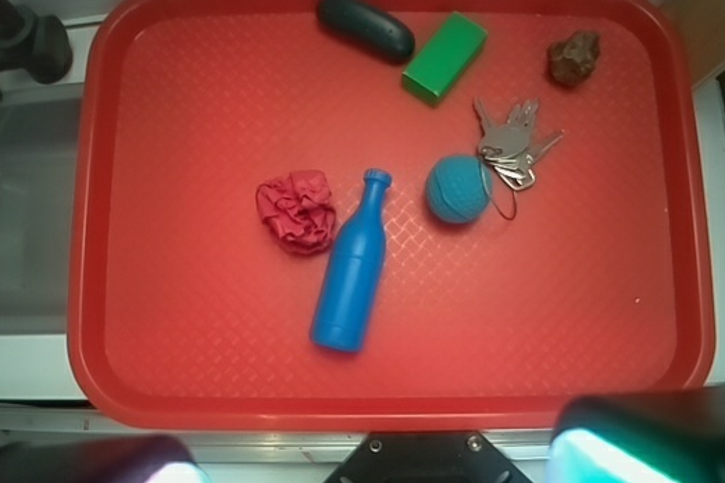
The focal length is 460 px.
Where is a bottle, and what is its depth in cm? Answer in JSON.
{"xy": [353, 264], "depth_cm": 27.2}
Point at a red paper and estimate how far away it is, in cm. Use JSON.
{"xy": [297, 211], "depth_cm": 27.0}
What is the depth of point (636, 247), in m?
0.310
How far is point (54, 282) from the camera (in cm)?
31.0
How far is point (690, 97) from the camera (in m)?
0.308
